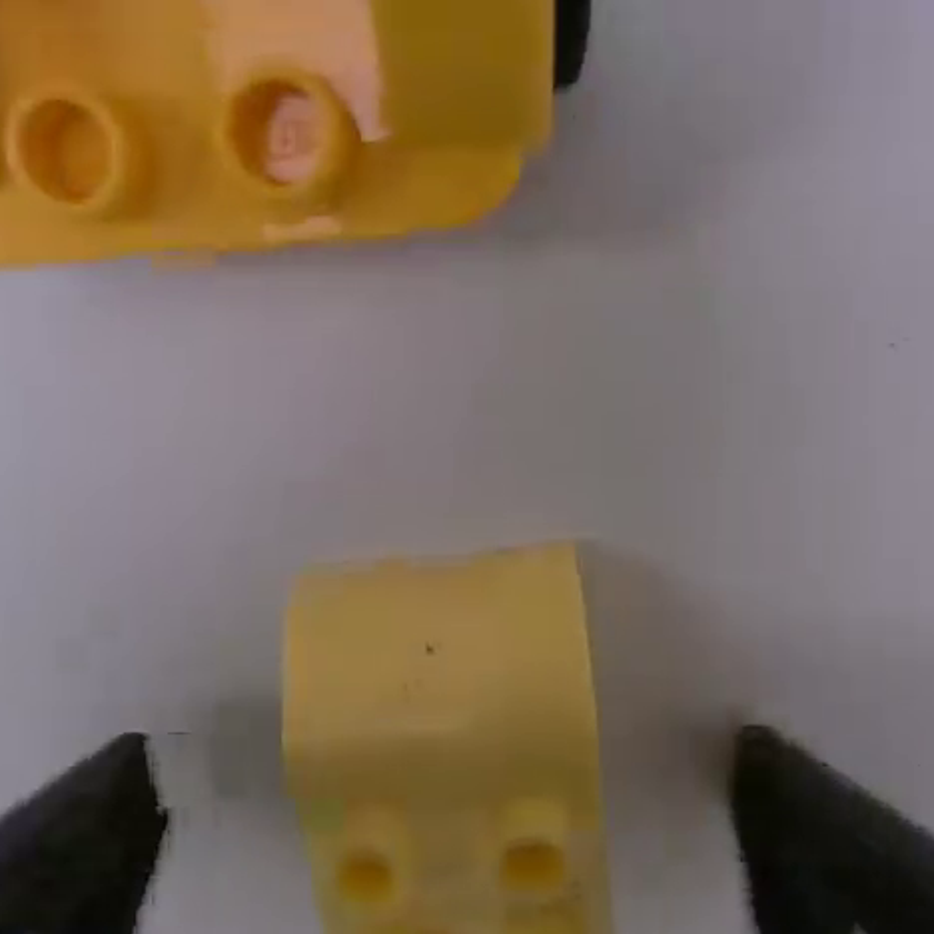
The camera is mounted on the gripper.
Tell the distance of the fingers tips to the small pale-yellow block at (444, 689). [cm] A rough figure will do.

3

